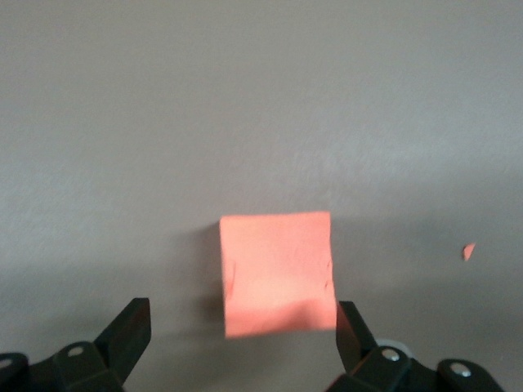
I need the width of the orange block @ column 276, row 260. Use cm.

approx. 5.8 centimetres

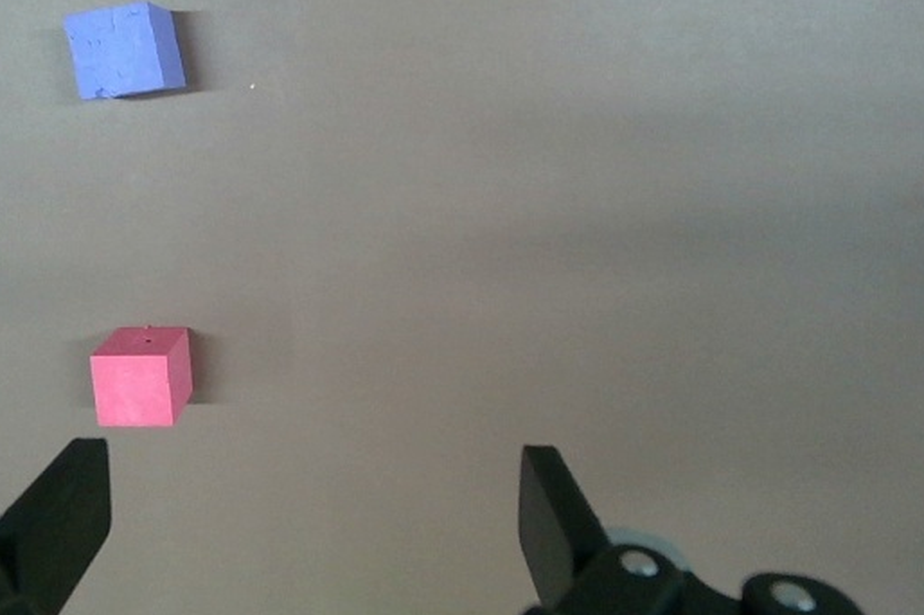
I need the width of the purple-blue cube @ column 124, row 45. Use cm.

approx. 7.3 centimetres

